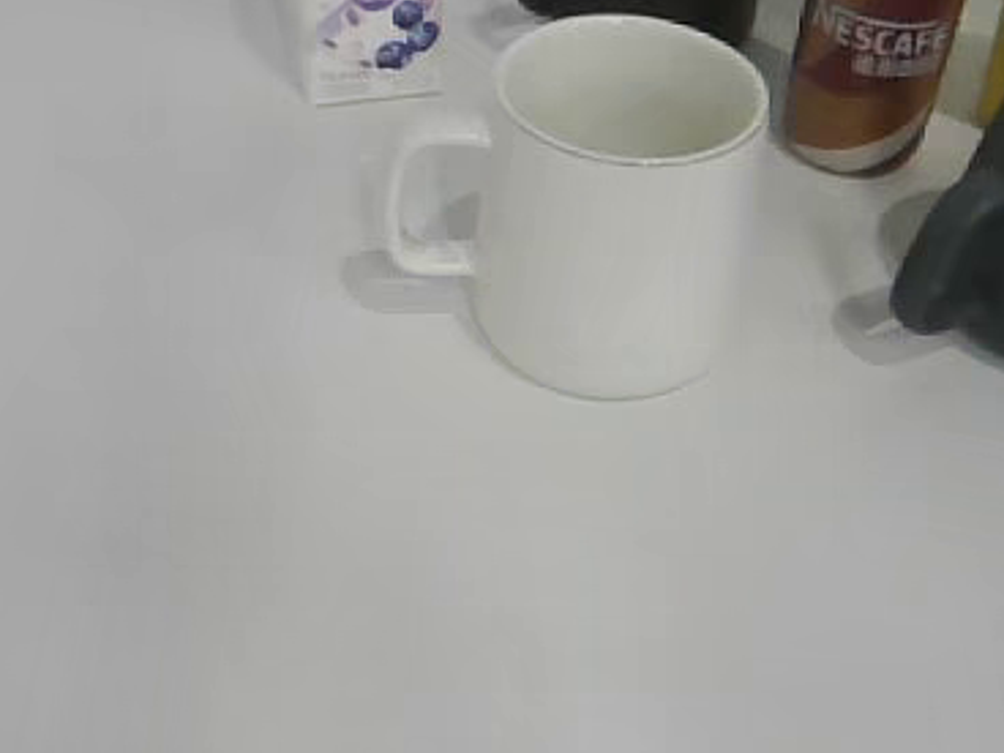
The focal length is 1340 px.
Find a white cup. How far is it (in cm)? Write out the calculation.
Position in the image: (623, 132)
Endpoints: (542, 384), (598, 17)
Apparent size = sqrt((598 - 542)^2 + (384 - 17)^2) = 371 px
True size: about 11.4 cm
Depth = focal length * true size / apparent size = 1340 * 11.4 / 371 = 41.2 cm
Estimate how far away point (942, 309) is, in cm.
43.2
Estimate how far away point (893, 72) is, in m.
0.48
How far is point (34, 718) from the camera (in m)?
0.33
